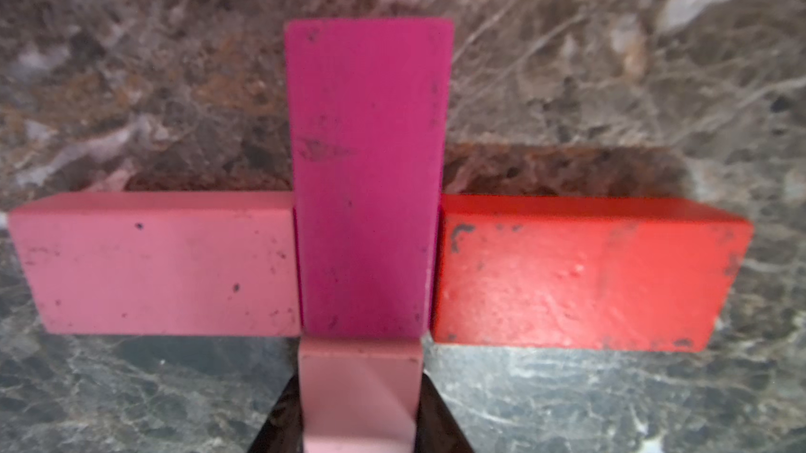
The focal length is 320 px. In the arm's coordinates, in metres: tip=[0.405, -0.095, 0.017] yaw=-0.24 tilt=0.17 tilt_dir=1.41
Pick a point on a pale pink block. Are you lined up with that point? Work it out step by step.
Pale pink block: at (180, 263)
Going straight down, the gripper lands at: (357, 391)
Error right in the picture ≈ -0.037 m
Error up in the picture ≈ 0.047 m
Picture right, in the arm's axes = (cos(yaw), sin(yaw)) = (cos(-0.24), sin(-0.24)) = (0.971, -0.238)
Picture up, in the arm's axes = (-sin(yaw), cos(yaw)) = (0.238, 0.971)
Move = error right · picture right + error up · picture up = -0.037 · (0.971, -0.238) + 0.047 · (0.238, 0.971) = (-0.025, 0.054) m
Target = tip + move = (0.405, -0.095) + (-0.025, 0.054) = (0.380, -0.041) m
Distance to move = √((-0.025)² + 0.054²) = 0.060 m
Lined up (within 0.02 m)? 0.060 ≥ 0.02, so no
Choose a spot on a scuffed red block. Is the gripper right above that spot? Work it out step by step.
Scuffed red block: at (600, 273)
Going straight down, the gripper lands at: (357, 391)
Error right in the picture ≈ 0.051 m
Error up in the picture ≈ 0.045 m
Picture right, in the arm's axes = (cos(yaw), sin(yaw)) = (cos(-0.24), sin(-0.24)) = (0.971, -0.238)
Picture up, in the arm's axes = (-sin(yaw), cos(yaw)) = (0.238, 0.971)
Move = error right · picture right + error up · picture up = 0.051 · (0.971, -0.238) + 0.045 · (0.238, 0.971) = (0.060, 0.032) m
Target = tip + move = (0.405, -0.095) + (0.060, 0.032) = (0.465, -0.063) m
Distance to move = √(0.060² + 0.032²) = 0.068 m
Lined up (within 0.02 m)? 0.068 ≥ 0.02, so no
